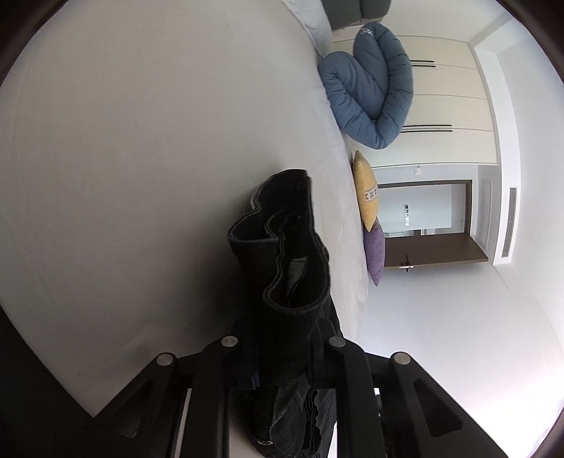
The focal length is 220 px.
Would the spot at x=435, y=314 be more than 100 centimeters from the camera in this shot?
yes
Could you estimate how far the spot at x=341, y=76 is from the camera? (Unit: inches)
~26.7 inches
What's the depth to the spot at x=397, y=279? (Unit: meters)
~2.506 meters
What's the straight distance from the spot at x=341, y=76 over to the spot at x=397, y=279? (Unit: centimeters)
~249.8 centimeters
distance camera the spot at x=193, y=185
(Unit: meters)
~0.132 meters
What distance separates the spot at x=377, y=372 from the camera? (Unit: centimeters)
~6.9 centimeters
